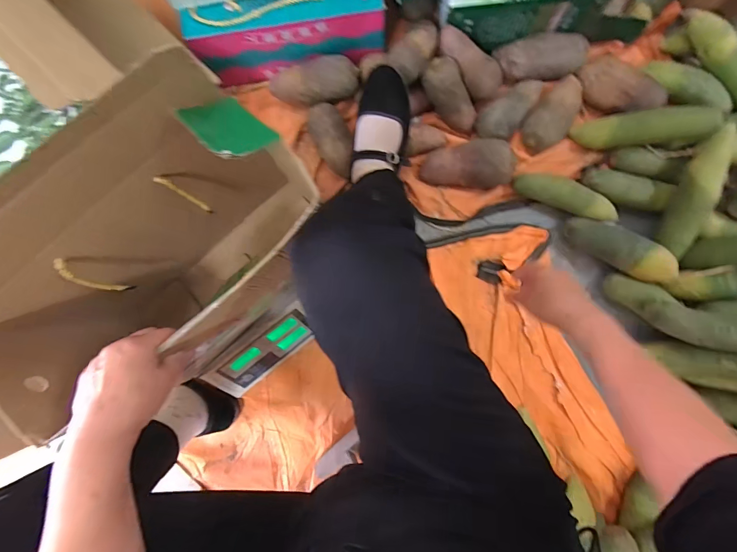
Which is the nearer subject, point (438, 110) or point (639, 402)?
point (639, 402)

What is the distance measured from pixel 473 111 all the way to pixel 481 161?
114mm

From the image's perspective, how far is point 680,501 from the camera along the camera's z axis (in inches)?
10.15

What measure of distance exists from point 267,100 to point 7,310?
52.4 cm

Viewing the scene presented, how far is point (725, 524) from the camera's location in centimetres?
22.4

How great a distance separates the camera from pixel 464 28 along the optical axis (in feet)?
2.11

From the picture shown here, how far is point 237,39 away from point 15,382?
591mm

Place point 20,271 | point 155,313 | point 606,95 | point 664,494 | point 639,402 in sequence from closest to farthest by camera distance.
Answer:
point 664,494
point 639,402
point 20,271
point 155,313
point 606,95

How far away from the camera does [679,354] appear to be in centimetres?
61.6

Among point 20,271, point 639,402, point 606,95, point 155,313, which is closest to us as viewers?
point 639,402

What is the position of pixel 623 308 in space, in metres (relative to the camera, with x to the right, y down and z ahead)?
(0.459, 0.058, 0.647)

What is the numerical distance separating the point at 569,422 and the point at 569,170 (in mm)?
475

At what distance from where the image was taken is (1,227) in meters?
0.29

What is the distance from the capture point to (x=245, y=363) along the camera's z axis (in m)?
0.66

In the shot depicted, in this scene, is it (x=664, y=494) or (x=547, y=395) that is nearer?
(x=664, y=494)

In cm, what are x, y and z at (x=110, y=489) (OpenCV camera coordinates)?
(-20.3, 16.8, 28.3)

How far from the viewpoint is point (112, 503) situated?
281 millimetres

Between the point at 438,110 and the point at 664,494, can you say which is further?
the point at 438,110

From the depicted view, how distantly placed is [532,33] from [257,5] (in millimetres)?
500

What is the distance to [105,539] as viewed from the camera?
0.881 ft

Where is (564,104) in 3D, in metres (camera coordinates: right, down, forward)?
(0.356, -0.312, 0.653)

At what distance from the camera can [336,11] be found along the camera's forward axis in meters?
0.60

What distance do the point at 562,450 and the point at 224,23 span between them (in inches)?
37.96
